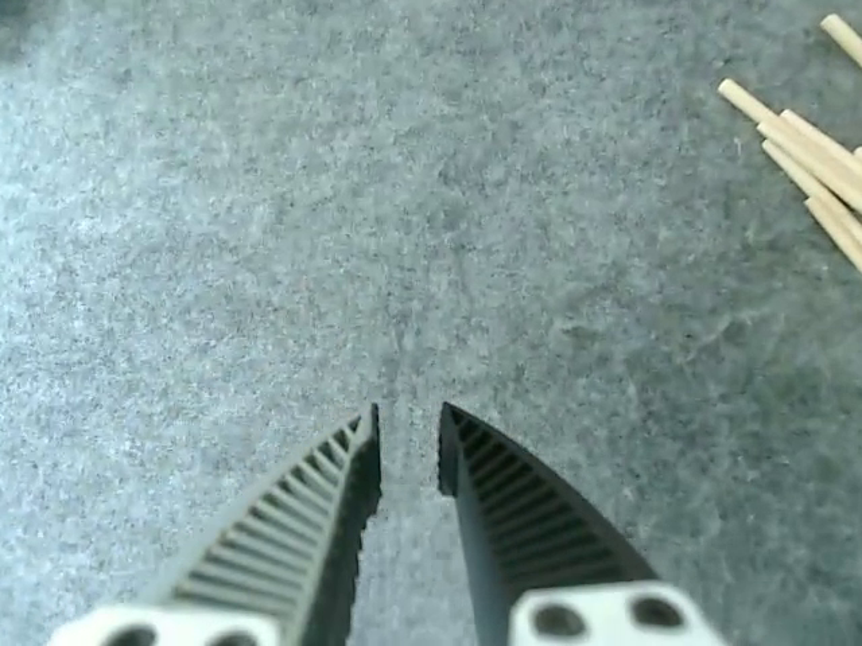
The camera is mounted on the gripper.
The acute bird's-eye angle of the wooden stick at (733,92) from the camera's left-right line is 52 deg.
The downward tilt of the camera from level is 73 deg.
